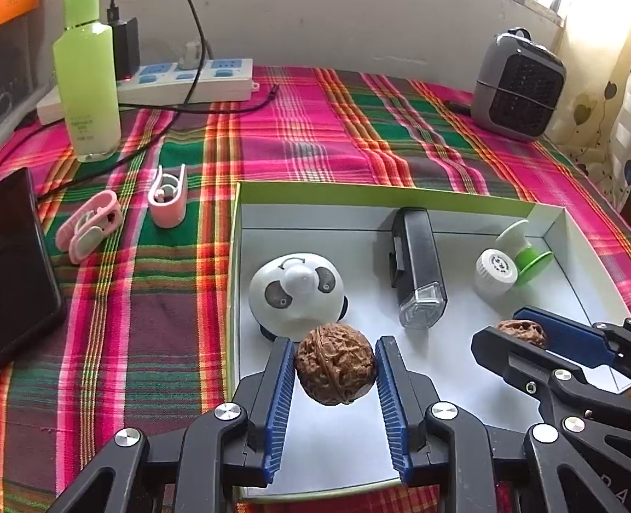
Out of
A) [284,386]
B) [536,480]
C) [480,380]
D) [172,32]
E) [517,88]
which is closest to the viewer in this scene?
[536,480]

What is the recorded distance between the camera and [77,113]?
192 millimetres

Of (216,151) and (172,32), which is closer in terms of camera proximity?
(216,151)

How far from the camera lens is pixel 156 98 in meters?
0.285

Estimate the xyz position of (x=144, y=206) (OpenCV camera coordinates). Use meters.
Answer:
(-0.112, -0.033, 0.200)

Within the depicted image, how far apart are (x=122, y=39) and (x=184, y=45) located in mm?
182

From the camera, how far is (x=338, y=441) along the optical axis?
0.412 feet

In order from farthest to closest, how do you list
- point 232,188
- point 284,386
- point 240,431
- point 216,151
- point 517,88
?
point 517,88, point 216,151, point 232,188, point 284,386, point 240,431

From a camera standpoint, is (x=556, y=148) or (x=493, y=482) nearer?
(x=493, y=482)

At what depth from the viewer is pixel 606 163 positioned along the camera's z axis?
51.2 centimetres

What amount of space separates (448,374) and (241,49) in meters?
0.501

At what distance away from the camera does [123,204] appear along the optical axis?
20.0 cm

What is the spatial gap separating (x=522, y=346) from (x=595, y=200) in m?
0.360

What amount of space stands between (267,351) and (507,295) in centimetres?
15.1

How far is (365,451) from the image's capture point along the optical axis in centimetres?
12.4

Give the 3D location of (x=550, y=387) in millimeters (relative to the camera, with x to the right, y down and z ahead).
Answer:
(83, 47, 92)

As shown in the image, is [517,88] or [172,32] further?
[172,32]

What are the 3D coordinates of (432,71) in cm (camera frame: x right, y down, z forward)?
(20.5, -33.4, 51.4)

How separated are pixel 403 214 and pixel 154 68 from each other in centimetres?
32.6

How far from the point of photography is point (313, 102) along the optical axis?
33.2cm

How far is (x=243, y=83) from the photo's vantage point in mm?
301

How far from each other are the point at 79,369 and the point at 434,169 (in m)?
0.285

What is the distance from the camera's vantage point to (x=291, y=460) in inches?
4.64
